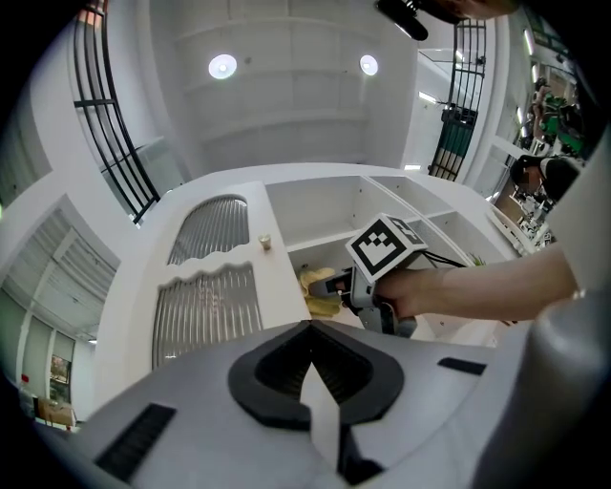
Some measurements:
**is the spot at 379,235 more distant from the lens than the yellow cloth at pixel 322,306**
No

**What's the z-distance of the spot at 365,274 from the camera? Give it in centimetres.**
16.5 cm

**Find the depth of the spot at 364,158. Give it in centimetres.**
382.4 cm

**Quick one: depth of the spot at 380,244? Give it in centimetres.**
15.9 cm

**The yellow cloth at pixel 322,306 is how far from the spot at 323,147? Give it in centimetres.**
417.1 cm

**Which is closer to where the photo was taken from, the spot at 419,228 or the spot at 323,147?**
The spot at 419,228

